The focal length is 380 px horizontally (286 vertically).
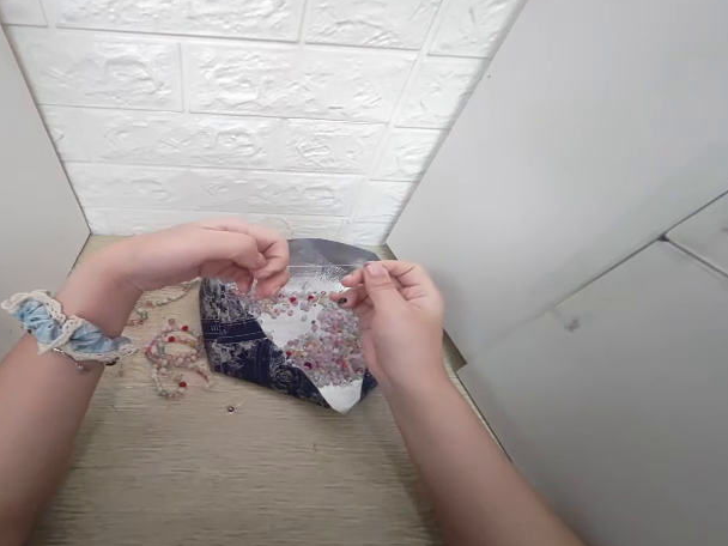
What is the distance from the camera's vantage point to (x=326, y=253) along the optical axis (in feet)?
1.445

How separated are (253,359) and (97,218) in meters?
0.308

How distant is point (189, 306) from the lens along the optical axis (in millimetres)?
372

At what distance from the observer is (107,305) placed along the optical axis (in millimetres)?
189

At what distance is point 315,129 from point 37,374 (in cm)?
35.5

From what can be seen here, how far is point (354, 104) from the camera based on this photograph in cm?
36.0

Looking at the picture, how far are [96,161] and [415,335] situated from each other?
37.3cm

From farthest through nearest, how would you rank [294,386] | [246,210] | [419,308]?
1. [246,210]
2. [294,386]
3. [419,308]

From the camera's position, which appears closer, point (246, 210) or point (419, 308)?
point (419, 308)

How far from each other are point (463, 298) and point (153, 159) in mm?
352

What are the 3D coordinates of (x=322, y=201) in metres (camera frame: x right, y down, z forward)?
(-0.049, -0.113, 0.461)

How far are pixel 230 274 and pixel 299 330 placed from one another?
0.528ft

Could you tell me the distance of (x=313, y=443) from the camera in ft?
1.023

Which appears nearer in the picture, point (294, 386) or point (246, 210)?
point (294, 386)

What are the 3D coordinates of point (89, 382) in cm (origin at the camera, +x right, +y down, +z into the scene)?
(-16.0, 8.9, 19.6)

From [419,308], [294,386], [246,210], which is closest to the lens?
[419,308]

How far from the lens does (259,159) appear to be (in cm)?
38.5

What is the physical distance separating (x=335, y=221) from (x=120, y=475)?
402mm

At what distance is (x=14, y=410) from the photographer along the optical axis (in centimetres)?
16.2

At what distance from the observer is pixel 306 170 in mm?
412

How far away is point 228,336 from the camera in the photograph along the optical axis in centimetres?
32.6

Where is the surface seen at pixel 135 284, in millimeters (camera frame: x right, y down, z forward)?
(-131, 9, 198)
